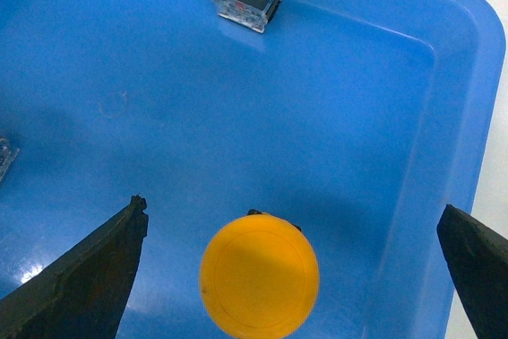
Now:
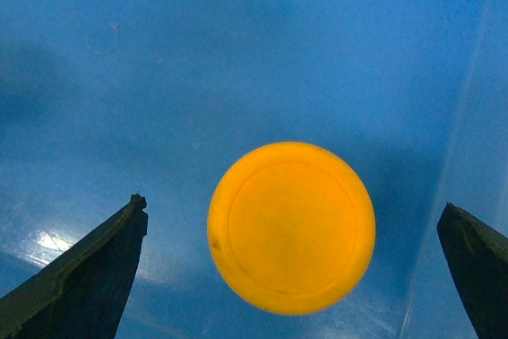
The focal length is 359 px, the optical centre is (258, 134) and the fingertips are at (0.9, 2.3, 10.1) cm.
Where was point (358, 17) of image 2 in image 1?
[325, 93]
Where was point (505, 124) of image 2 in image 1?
[437, 188]
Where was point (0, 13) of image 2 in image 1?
[27, 79]
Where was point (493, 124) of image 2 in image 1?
[429, 187]
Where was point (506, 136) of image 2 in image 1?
[438, 198]
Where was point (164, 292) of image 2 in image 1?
[159, 325]
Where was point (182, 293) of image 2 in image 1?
[173, 326]
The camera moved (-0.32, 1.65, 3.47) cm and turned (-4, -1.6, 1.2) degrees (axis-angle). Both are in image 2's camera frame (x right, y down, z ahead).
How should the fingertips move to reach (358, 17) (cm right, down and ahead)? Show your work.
Same point in image 1: (325, 93)
Lens distortion: small
With the camera's turn undone = (325, 93) rotated by (4, 1.6, -1.2) degrees = (335, 66)
Parallax in y = 66 − 17 = 49 px
Pixels from centre = 66 − 134 = -68 px
Depth = (focal length × move down − pixels from centre × move ahead) / parallax = (359 × 1.65 − (-68) × 3.47) / 49 = (592.35 − (-235.96)) / 49 = 828.31 / 49 = 16.9 cm
Right of the camera = (x − centre x) × depth / focal length = (358 − 258) × 16.9 / 359 = 4.7 cm
Down from the camera = (y − centre y) × depth / focal length = (17 − 134) × 16.9 / 359 = -5.5 cm
From the fingertips = (right, down, depth) − fingertips = (4.7, -5.5, 16.9) − (0.9, 2.3, 10.1) = (3.8, -7.8, 6.8) cm
Would closing now pinch that exact spot? no
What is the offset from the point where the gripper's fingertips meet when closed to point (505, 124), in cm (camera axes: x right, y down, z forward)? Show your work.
Same point in image 1: (437, 188)
Lens distortion: small
With the camera's turn undone = (437, 188) rotated by (4, 1.6, -1.2) degrees = (449, 159)
Parallax in x = 449 − 505 = -56 px
Pixels from centre = 449 − 258 = 191 px
Depth = (focal length × move right − pixels from centre × move ahead) / parallax = (359 × (-0.32) − 191 × 3.47) / (-56) = (-114.88 − 662.77) / (-56) = -777.65 / (-56) = 13.9 cm
Right of the camera = (x − centre x) × depth / focal length = (505 − 258) × 13.9 / 359 = 9.6 cm
Down from the camera = (y − centre y) × depth / focal length = (124 − 134) × 13.9 / 359 = -0.4 cm
From the fingertips = (right, down, depth) − fingertips = (9.6, -0.4, 13.9) − (0.9, 2.3, 10.1) = (8.7, -2.7, 3.8) cm
Would closing now pinch that exact spot? no
